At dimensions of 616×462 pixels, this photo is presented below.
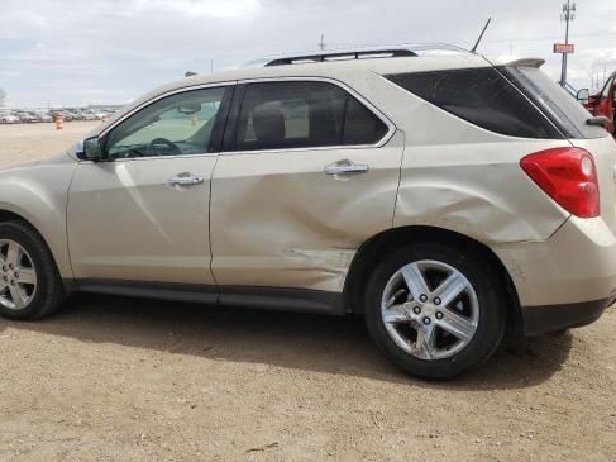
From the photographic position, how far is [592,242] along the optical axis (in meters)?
3.40

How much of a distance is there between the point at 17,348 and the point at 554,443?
3.30 m

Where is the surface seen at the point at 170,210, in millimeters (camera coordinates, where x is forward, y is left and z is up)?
(4269, 871, 128)

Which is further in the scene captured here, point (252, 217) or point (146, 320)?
point (146, 320)

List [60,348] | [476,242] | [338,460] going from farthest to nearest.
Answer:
[60,348]
[476,242]
[338,460]

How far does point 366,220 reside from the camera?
3.72m

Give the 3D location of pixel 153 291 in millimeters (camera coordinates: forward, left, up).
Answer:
(4491, 1026, -403)

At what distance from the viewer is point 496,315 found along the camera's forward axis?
356 cm

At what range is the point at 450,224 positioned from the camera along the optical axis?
11.6ft

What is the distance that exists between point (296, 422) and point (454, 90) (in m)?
1.94

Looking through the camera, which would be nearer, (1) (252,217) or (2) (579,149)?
(2) (579,149)

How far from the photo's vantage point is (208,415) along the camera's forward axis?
11.3ft

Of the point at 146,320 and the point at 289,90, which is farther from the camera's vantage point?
the point at 146,320

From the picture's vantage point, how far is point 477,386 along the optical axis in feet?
12.1

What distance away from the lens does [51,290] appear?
189 inches

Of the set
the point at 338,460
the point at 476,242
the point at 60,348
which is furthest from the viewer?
the point at 60,348

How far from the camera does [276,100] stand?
4129 mm

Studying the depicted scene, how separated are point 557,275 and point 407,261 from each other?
0.76m

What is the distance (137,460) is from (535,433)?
184cm

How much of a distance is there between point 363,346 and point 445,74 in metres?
1.76

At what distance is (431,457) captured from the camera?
300 cm

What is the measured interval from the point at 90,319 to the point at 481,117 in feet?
10.3

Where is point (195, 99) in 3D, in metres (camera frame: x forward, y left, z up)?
(4.43, 0.74, 0.86)
